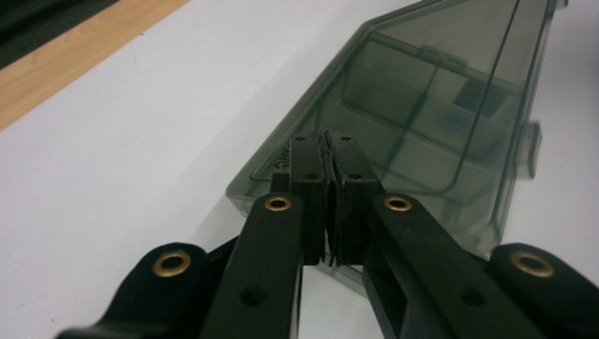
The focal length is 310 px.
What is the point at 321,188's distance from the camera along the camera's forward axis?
85 mm

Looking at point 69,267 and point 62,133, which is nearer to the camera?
point 69,267

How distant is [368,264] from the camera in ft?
0.28

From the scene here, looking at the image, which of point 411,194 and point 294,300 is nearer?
point 294,300

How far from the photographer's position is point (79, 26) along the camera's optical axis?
349 mm

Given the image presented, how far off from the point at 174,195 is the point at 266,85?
130 mm

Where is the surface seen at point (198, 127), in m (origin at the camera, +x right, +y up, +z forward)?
(-0.083, 0.034, 0.254)

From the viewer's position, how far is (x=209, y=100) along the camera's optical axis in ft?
0.89

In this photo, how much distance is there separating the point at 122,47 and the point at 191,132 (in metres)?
0.14

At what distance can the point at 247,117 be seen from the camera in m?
0.26

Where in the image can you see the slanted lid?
(440,78)

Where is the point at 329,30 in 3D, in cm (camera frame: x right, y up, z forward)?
(3.5, 15.2, 33.5)

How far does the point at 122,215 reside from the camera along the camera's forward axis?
210 millimetres

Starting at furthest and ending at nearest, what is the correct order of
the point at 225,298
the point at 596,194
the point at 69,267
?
the point at 596,194
the point at 69,267
the point at 225,298

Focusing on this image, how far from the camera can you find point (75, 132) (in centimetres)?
24.6

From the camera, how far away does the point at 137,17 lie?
36.2 centimetres

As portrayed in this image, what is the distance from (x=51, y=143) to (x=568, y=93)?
46.5cm

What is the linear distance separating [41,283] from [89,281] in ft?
0.09
